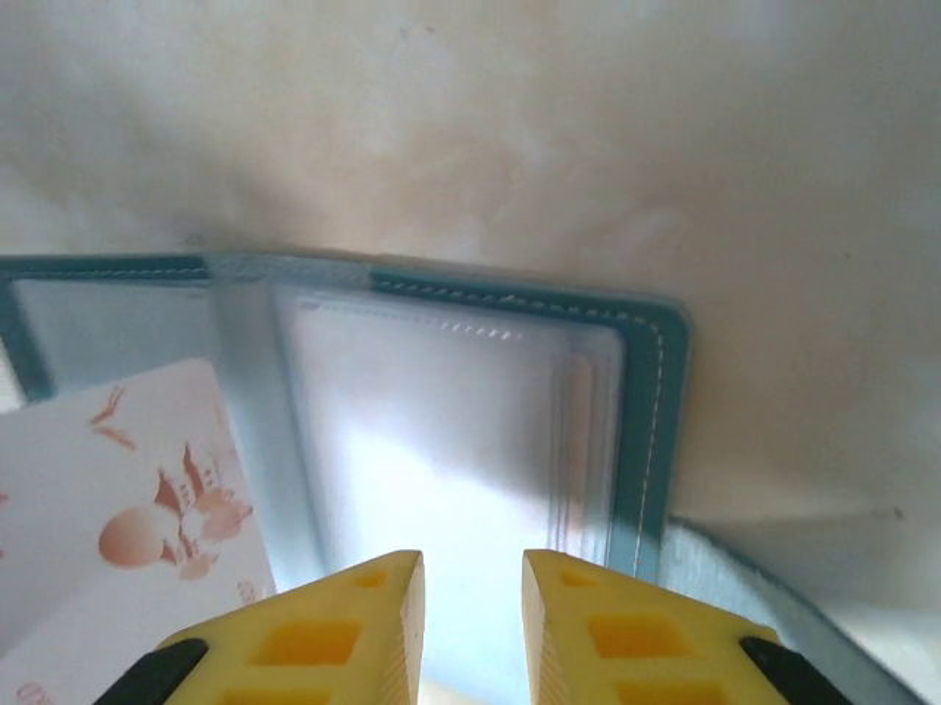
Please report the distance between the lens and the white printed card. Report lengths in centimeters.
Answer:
9.8
